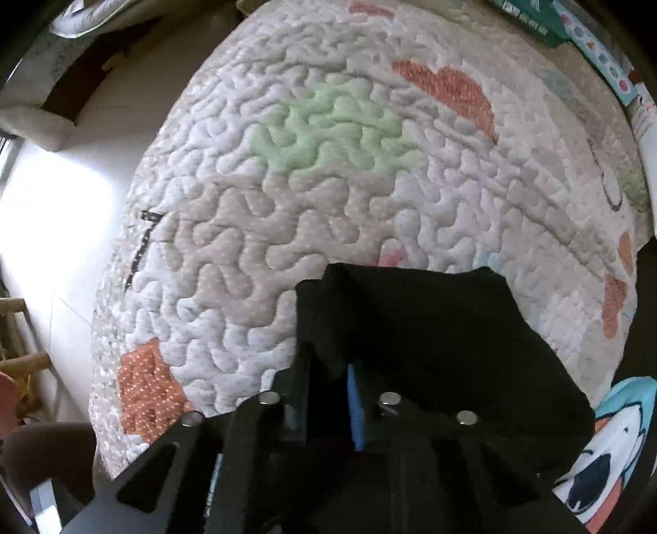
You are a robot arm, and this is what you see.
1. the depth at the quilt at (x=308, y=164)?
Around 13.2 cm.
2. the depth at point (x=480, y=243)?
Around 14.8 cm.
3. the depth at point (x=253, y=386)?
Around 13.2 cm.
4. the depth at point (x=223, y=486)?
Around 4.1 cm.
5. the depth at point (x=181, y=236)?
Around 13.1 cm.
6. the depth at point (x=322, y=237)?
Around 13.3 cm.
